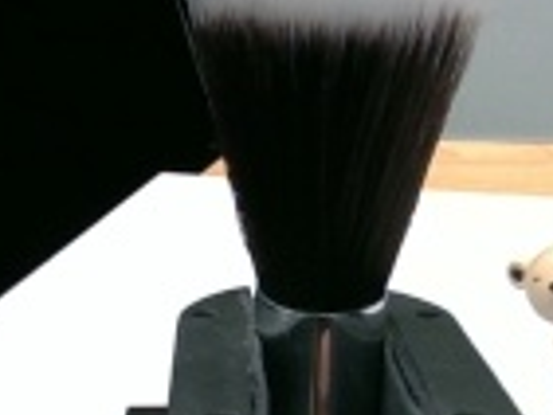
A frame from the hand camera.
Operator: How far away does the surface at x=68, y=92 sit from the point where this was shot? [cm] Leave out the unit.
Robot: 154.8
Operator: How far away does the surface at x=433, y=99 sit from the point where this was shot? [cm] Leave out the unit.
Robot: 8.1
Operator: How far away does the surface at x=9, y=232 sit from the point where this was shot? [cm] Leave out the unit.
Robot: 147.0
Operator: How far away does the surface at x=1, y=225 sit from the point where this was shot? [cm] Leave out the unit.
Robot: 145.8
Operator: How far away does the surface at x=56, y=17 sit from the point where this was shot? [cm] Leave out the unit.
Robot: 152.1
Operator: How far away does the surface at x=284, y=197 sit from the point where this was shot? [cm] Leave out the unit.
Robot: 8.4
